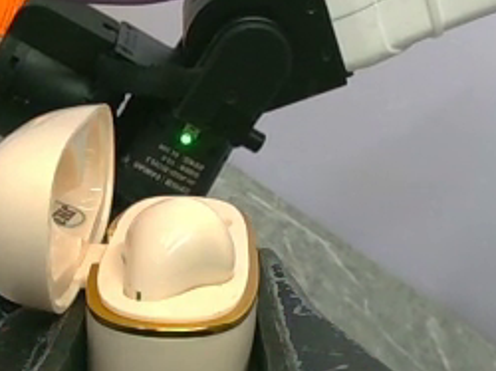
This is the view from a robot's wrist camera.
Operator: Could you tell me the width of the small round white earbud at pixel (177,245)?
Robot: about 0.014 m
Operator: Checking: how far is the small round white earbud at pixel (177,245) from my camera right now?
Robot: about 0.098 m
